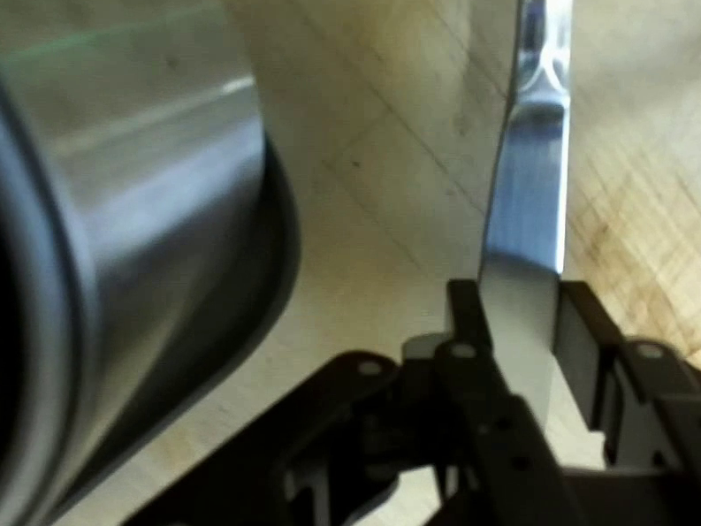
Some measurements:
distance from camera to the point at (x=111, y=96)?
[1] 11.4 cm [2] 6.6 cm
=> 2
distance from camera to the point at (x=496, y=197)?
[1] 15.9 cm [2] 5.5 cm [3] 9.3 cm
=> 1
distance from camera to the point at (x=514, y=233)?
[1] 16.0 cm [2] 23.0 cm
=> 1
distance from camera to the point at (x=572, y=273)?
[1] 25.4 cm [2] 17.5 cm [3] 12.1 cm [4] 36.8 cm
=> 2
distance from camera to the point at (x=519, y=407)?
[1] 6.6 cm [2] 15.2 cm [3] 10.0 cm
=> 3
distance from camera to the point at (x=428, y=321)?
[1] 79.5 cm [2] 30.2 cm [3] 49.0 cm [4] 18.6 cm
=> 4
